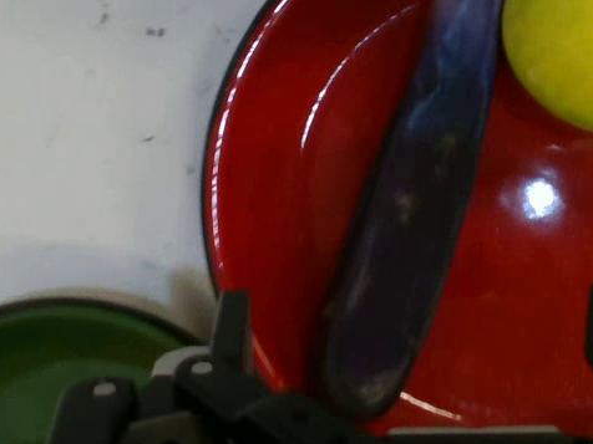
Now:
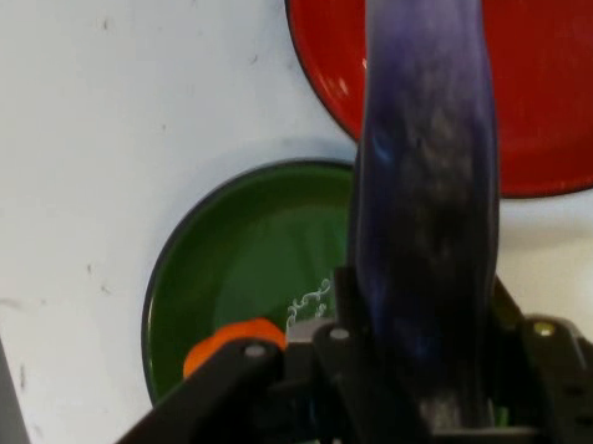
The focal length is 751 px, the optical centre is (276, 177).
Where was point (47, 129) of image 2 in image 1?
out of view
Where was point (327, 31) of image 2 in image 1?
[254, 162]
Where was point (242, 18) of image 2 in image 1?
[154, 79]
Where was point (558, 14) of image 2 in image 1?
[536, 269]
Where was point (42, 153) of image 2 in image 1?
out of view
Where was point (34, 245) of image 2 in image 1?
out of view
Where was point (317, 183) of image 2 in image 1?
[163, 348]
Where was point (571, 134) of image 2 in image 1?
[491, 420]
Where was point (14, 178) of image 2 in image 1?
out of view
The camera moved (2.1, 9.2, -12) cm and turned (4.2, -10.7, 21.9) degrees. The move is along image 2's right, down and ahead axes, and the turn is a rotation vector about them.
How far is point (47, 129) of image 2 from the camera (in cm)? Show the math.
In image 1: out of view, so can't triangulate
Depth ≈ 53.4 cm
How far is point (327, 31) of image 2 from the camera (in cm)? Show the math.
In image 1: (254, 162)
Lens distortion: small
Corrected for the turn = (254, 162) rotated by (-4.2, 10.7, -21.9) degrees = (398, 199)
Shift in y = 199 − 31 = 168 px
Pixels from centre = 199 − 177 = 22 px
Depth = (focal length × move down − pixels from centre × move ahead) / shift = (751 × 9.2 − 22 × (-12)) / 168 = (6909.2 − (-264)) / 168 = 7173.2 / 168 = 42.7 cm
